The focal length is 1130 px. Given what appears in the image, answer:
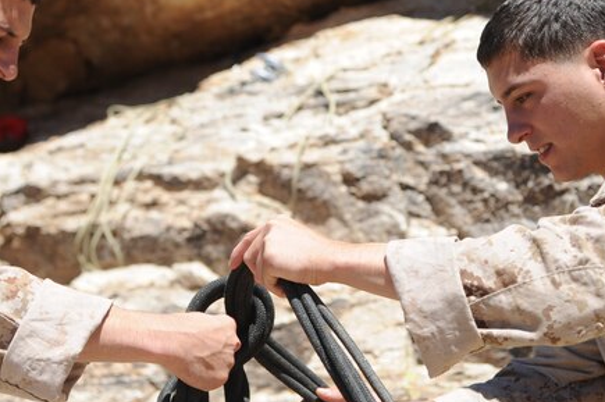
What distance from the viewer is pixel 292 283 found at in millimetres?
2304

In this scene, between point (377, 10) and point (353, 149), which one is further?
point (377, 10)

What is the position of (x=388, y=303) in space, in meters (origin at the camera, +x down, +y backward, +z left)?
(0.39, -4.34, -0.33)

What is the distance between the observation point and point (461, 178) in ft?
14.3

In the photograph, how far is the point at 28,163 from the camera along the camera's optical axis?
18.5 feet

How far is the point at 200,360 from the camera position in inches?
86.7

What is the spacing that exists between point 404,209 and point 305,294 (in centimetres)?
224

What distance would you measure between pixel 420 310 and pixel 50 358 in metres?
0.68

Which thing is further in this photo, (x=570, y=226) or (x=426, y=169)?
(x=426, y=169)

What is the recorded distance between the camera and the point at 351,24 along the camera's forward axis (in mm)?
5697

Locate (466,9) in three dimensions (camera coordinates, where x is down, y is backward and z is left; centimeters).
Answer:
(-93, -542, -79)

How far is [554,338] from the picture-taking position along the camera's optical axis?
205cm

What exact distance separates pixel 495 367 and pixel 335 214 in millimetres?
954

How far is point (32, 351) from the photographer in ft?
6.67

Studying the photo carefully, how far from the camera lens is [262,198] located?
4.82m

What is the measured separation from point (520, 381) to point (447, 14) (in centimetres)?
322

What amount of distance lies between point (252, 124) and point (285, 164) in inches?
19.3

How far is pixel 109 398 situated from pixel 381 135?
1.51 meters

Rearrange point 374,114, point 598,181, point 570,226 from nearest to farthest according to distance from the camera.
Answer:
1. point 570,226
2. point 598,181
3. point 374,114

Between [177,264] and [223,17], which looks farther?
[223,17]

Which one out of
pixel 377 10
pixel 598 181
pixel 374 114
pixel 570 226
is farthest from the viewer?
pixel 377 10

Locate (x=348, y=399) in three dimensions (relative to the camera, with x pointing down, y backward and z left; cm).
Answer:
(40, -227, -9)

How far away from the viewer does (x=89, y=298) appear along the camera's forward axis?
6.90 feet
